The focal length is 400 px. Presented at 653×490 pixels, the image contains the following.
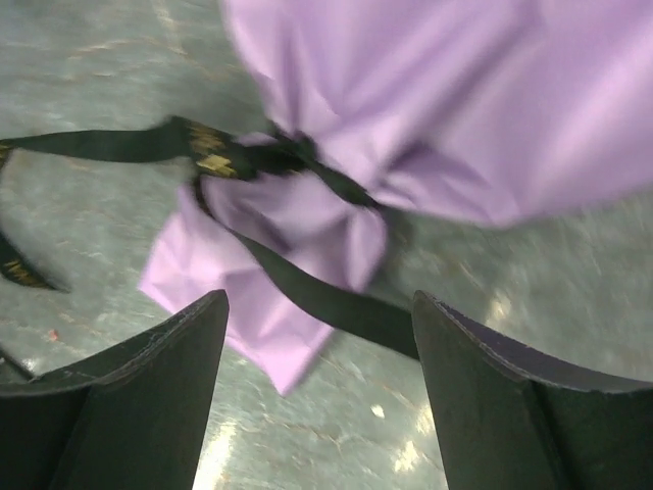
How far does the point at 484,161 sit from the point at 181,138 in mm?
193

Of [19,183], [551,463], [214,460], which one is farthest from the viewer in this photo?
[19,183]

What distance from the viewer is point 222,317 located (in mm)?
145

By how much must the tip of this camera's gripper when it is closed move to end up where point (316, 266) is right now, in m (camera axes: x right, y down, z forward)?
(-0.002, -0.010, 0.058)

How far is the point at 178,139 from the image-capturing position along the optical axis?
27.4 centimetres

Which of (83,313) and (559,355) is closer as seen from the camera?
(559,355)

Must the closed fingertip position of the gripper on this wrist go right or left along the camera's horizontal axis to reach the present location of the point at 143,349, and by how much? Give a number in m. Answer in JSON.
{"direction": "left", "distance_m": 0.040}

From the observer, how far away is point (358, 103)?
204mm

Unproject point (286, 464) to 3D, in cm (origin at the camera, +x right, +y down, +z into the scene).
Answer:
(-2.6, 14.9, 26.9)

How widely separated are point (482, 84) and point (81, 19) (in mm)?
313

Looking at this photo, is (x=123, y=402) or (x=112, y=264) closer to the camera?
(x=123, y=402)

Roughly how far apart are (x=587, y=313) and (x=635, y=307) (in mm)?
22

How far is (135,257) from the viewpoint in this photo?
302mm

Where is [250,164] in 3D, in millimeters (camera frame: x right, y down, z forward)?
(-41, -45, 220)

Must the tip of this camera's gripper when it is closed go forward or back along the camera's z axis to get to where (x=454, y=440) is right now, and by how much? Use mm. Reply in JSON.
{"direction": "back", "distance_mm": 45}

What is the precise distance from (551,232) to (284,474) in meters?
0.228

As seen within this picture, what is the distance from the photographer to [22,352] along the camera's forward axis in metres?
0.344

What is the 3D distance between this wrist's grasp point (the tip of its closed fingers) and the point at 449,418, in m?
0.061

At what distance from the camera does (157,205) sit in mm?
294

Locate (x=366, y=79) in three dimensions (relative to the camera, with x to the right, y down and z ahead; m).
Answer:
(0.021, -0.083, 0.197)

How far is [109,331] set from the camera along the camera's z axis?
1.026 ft

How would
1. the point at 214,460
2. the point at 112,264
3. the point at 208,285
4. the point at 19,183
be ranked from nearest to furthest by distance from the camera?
the point at 208,285 → the point at 214,460 → the point at 112,264 → the point at 19,183

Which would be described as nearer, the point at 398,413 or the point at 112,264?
the point at 398,413

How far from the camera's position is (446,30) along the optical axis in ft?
0.552

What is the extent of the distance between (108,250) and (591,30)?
325 mm

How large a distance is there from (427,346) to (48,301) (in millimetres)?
334

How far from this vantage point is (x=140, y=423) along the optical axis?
79mm
